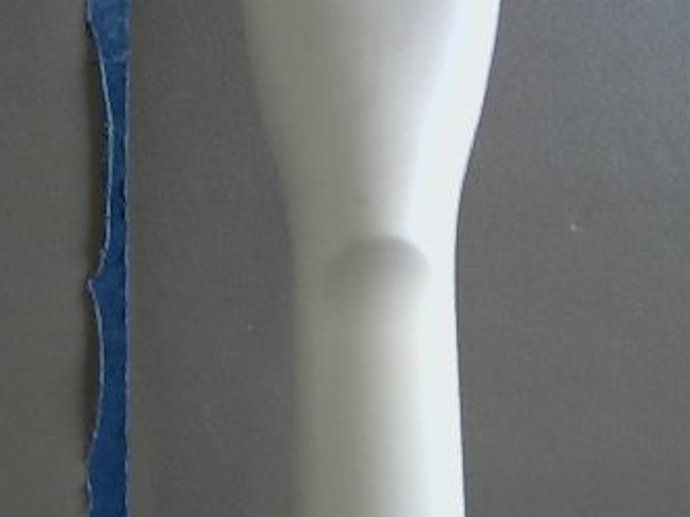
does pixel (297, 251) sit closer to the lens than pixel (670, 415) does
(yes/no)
yes

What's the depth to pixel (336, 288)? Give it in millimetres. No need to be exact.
123

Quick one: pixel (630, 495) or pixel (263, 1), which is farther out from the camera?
pixel (630, 495)

